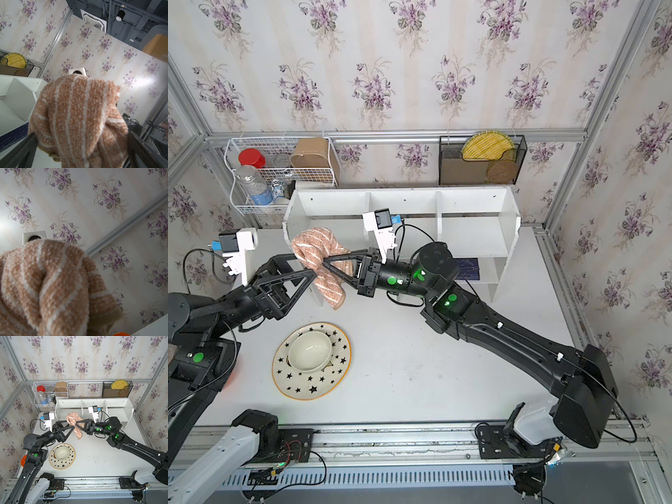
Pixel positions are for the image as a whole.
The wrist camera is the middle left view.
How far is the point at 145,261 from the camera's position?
648mm

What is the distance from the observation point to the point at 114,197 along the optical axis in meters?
0.595

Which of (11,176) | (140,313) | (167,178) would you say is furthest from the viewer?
(140,313)

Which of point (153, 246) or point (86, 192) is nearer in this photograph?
point (86, 192)

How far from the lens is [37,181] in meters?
0.558

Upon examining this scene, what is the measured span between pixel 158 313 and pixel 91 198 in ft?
1.851

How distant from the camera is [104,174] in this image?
0.579 m

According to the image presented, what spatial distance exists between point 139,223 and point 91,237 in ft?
0.654

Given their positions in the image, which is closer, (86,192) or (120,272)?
(86,192)

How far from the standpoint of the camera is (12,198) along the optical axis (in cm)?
56.0

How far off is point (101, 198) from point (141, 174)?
16.8cm

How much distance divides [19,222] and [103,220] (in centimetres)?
37.5

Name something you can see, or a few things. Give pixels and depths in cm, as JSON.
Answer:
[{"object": "cloth", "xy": [40, 302], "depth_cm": 6.4}]

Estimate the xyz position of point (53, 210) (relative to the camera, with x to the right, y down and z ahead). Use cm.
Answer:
(-13.7, -17.0, 58.2)

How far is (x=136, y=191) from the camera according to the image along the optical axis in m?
0.599

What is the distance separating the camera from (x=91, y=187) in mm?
582

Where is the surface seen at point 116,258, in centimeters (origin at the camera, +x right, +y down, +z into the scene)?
(13.3, 2.9, 63.4)

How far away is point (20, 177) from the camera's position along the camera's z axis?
549 mm
